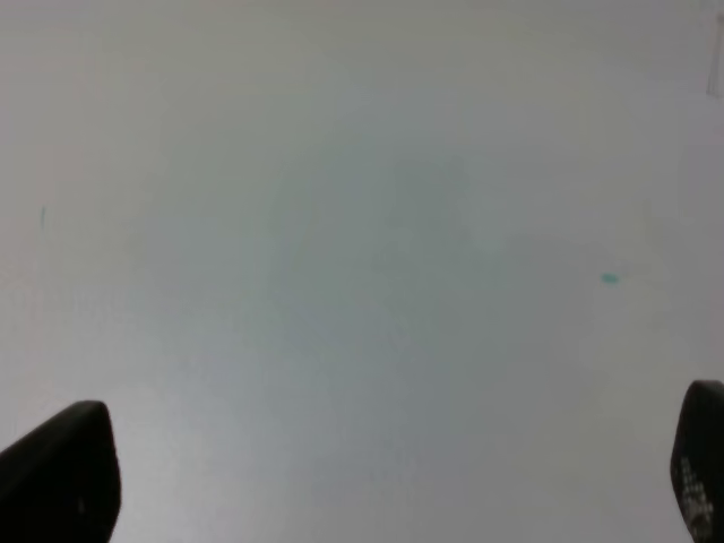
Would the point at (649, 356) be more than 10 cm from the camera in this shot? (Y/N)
Y
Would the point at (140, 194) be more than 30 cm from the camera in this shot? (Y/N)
Y
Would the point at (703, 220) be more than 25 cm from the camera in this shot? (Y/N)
Y
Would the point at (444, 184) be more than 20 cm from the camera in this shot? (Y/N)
Y
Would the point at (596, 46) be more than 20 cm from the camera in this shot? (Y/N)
Y
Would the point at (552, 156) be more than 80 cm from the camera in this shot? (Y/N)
N
